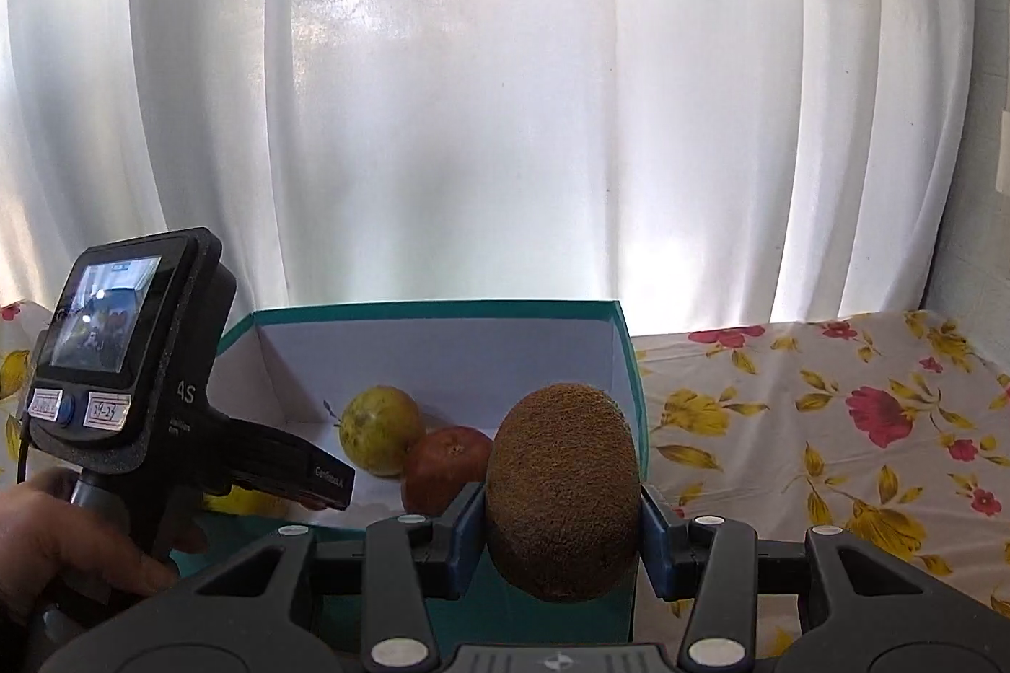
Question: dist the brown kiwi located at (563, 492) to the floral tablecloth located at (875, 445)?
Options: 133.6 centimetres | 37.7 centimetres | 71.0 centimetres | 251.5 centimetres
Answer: 37.7 centimetres

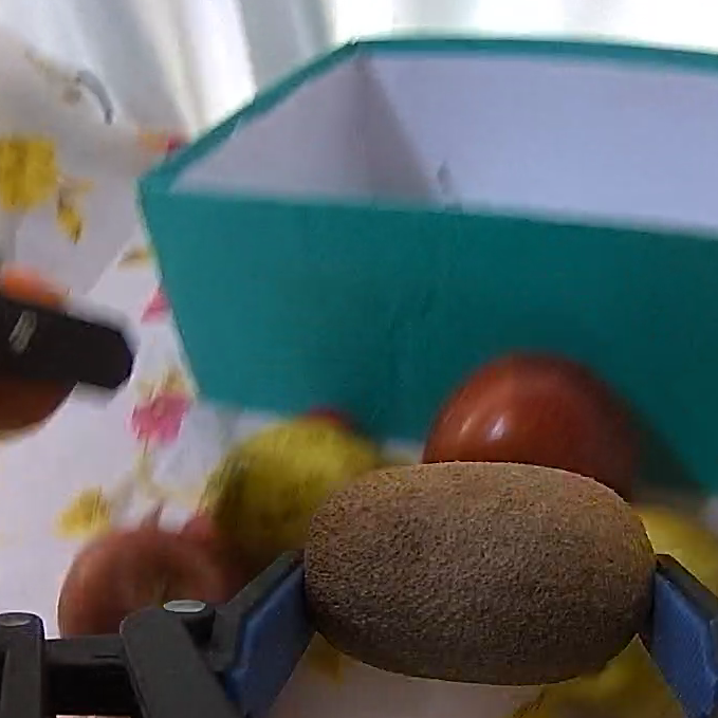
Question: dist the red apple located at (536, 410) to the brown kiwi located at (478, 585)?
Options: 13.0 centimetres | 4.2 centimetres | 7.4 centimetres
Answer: 13.0 centimetres

